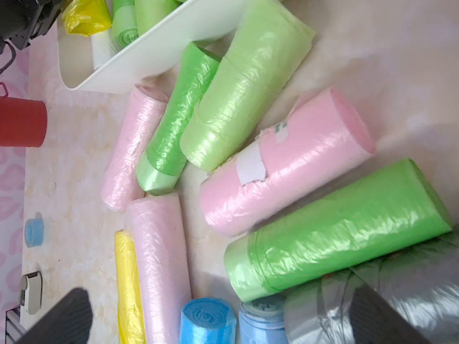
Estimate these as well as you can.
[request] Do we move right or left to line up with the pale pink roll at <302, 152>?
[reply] Right
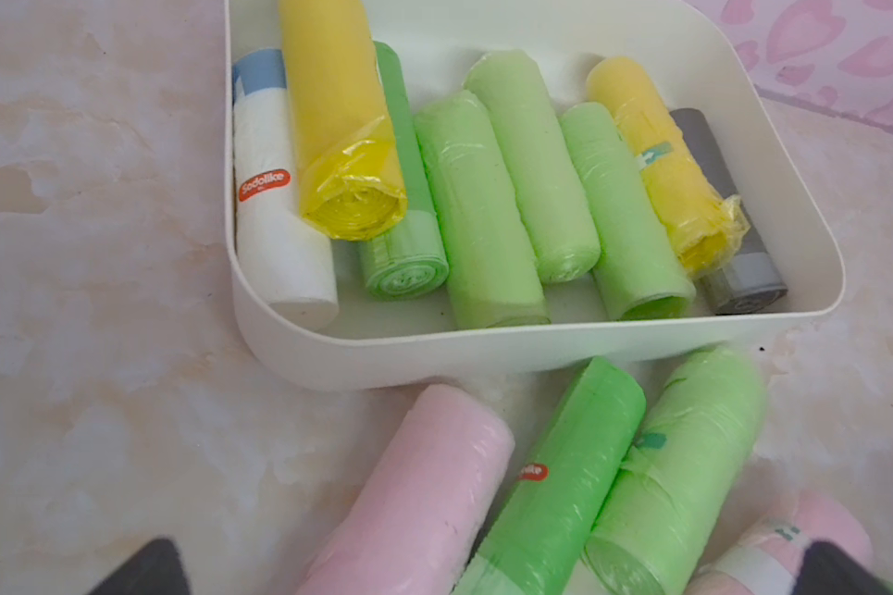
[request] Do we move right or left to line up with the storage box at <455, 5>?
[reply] Left
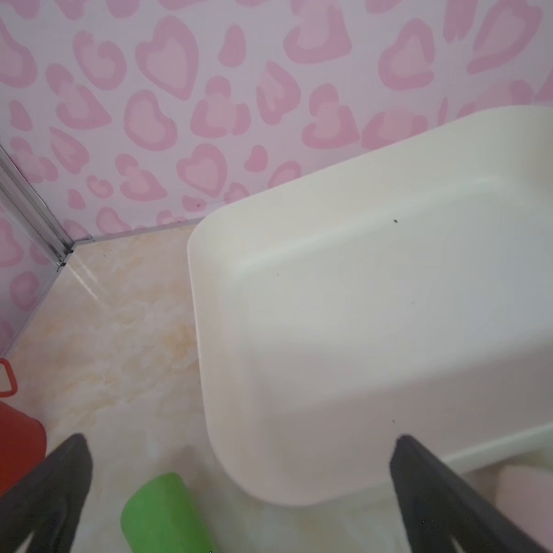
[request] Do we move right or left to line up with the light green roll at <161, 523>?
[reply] Left
